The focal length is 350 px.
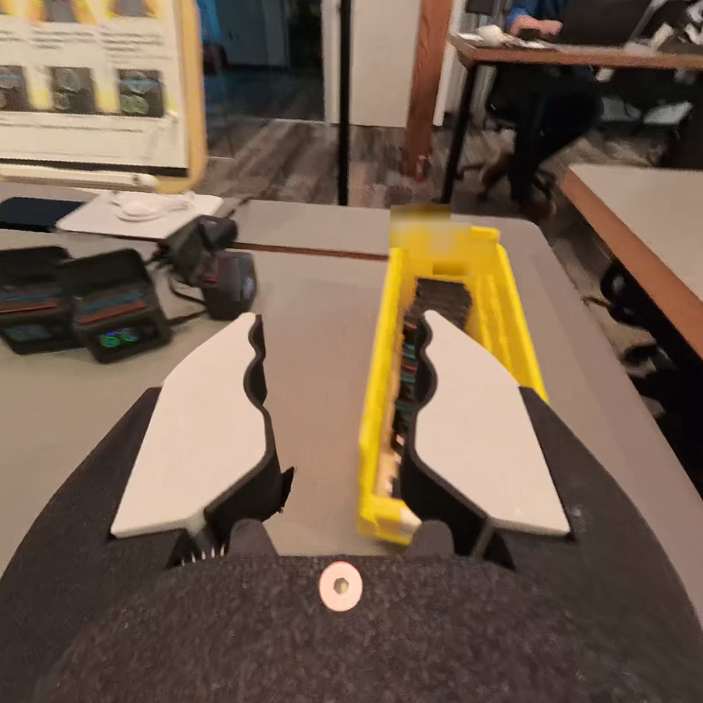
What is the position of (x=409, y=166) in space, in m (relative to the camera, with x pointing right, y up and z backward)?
(0.428, 1.360, -2.540)

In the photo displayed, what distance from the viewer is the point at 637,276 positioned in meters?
0.38

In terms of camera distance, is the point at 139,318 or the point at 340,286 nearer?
the point at 139,318

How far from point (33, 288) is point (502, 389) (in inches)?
17.84

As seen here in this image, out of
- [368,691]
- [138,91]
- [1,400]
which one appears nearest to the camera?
[368,691]

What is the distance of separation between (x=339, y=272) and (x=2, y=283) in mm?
370

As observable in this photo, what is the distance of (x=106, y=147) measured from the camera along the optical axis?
42.7cm

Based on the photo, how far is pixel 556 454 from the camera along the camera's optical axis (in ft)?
0.25

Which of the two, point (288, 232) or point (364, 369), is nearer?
point (364, 369)

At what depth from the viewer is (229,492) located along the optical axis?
66 mm

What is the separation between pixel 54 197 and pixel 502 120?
7.837 ft

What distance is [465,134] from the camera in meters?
1.72

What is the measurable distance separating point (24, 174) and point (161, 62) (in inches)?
8.97

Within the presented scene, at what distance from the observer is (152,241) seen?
53.5cm

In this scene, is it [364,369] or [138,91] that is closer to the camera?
[364,369]

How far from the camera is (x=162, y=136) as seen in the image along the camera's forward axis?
0.42 meters

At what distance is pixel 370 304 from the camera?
1.449 feet

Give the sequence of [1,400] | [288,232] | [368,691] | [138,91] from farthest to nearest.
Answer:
1. [288,232]
2. [138,91]
3. [1,400]
4. [368,691]

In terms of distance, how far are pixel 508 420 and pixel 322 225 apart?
0.56m

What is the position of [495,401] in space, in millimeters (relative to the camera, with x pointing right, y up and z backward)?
(35, -12, -88)

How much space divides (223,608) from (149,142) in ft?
1.74

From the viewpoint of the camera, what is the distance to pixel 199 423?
0.262ft

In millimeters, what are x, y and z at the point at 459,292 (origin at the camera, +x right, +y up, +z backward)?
(120, 67, -394)
